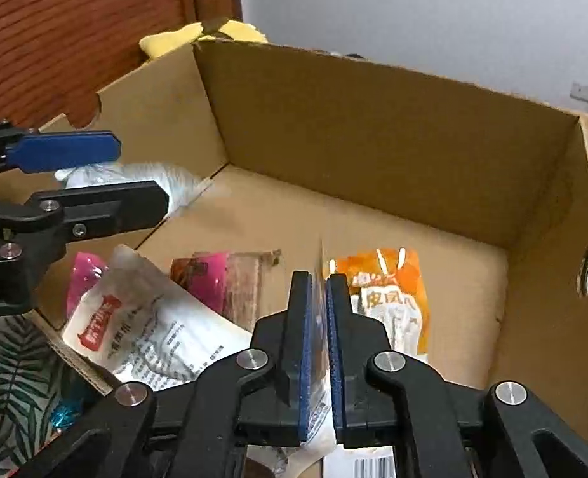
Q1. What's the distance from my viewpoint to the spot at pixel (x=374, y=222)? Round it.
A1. About 12 in from the camera.

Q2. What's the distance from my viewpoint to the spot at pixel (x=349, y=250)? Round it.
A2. About 11 in from the camera.

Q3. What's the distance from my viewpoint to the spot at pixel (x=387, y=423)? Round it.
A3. About 3 in from the camera.

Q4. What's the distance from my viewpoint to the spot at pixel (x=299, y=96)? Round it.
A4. About 11 in from the camera.

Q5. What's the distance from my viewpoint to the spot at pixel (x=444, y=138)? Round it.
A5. About 9 in from the camera.

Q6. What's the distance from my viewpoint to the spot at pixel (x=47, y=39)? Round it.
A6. About 24 in from the camera.

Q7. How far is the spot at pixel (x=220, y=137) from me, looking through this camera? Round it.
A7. Its depth is about 14 in.

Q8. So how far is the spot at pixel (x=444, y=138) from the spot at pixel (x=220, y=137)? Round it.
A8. Estimated: 8 in.

